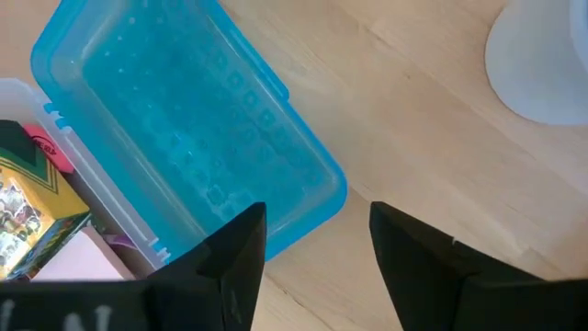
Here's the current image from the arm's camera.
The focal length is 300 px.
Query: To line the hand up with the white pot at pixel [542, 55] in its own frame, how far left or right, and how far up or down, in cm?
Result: Right: 10.8 cm, then up: 5.6 cm.
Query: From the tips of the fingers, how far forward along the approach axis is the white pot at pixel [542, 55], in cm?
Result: 5.4 cm.
